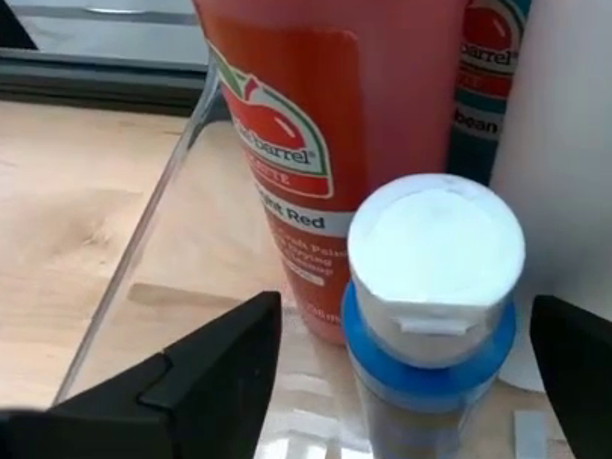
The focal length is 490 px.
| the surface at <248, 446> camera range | 8.8 centimetres |
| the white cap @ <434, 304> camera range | 7.0 centimetres |
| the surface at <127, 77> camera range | 26.9 centimetres |
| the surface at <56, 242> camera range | 22.2 centimetres |
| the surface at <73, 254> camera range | 21.6 centimetres |
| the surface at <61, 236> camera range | 22.3 centimetres |
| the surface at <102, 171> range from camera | 24.3 centimetres |
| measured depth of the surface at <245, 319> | 9.1 centimetres |
